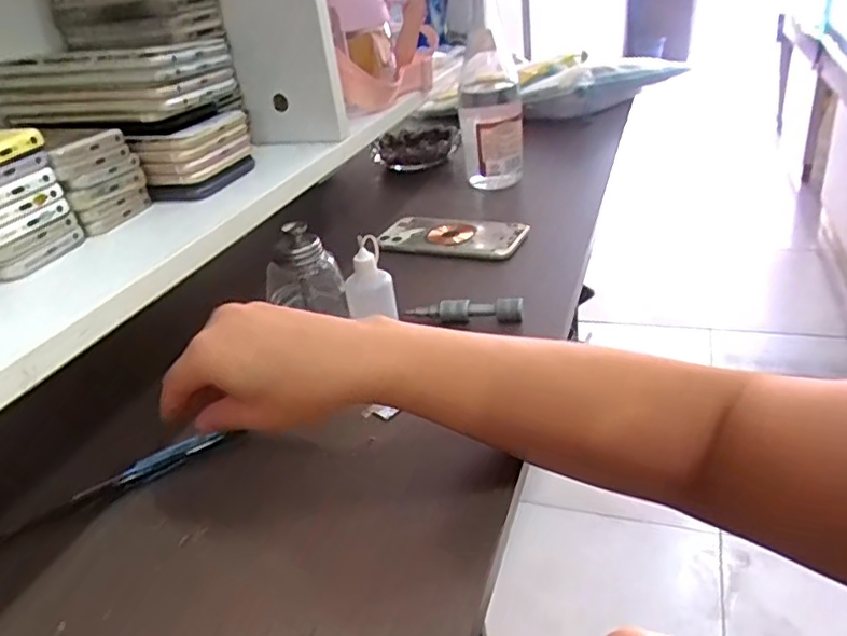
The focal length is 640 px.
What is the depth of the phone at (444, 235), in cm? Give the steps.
Edges: (380, 234), (523, 243)
True size across the line of sight ≈ 14.6 cm
Size in pixels = sqrt((523 - 380)^2 + (243 - 234)^2) = 143 px
Depth = focal length * true size / size in pixels = 640 * 14.6 / 143 = 65.3 cm
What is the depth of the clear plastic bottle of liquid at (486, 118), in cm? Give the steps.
Edges: (488, 28), (487, 190)
True size across the line of sight ≈ 19.5 cm
Size in pixels = sqrt((488 - 487)^2 + (190 - 28)^2) = 162 px
Depth = focal length * true size / size in pixels = 640 * 19.5 / 162 = 77.0 cm
